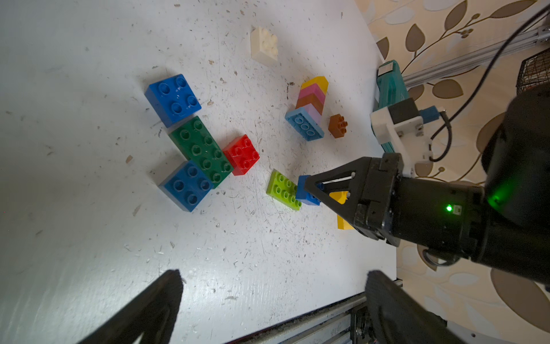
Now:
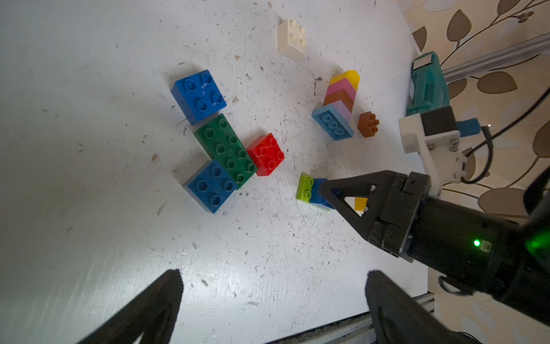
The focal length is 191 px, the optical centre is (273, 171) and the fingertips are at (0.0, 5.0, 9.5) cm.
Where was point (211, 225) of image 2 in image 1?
[188, 224]
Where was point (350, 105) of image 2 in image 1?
[320, 108]
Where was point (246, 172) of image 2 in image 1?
[222, 172]
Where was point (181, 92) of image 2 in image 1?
[155, 95]
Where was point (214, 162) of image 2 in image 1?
[191, 163]
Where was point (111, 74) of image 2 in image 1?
[81, 77]
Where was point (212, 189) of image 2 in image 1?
[189, 189]
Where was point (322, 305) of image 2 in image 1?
[299, 296]
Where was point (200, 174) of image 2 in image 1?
[176, 174]
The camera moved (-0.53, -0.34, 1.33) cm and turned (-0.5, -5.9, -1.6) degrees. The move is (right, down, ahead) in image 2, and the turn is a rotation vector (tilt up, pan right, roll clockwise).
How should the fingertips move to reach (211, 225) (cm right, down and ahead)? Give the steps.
Match in image 1: (188, 224)
Lens distortion: small
With the camera's turn undone = (188, 224) rotated by (0.5, 5.9, 1.6) degrees = (209, 218)
Disparity in y = 218 - 225 = -7 px, too small to triangulate
Depth by eye: about 17.8 cm
Right of the camera: about -5.8 cm
Down from the camera: about 4.7 cm
From the fingertips = (right, down, depth) - fingertips = (-5.8, 4.7, 17.8) - (0.0, 5.0, 9.5) = (-5.8, -0.3, 8.3) cm
Between the fingers? no
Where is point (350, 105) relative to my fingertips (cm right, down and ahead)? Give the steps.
Match in image 1: (320, 108)
Lens distortion: small
With the camera's turn undone = (320, 108) rotated by (0.5, 5.9, 1.6) degrees = (344, 106)
Disparity in x = 344 - 350 = -6 px, too small to triangulate
Depth by eye: about 28.2 cm
Right of the camera: about 11.3 cm
Down from the camera: about -9.2 cm
From the fingertips = (right, down, depth) - fingertips = (11.3, -9.2, 28.2) - (0.0, 5.0, 9.5) = (11.3, -14.2, 18.7) cm
Between the fingers? no
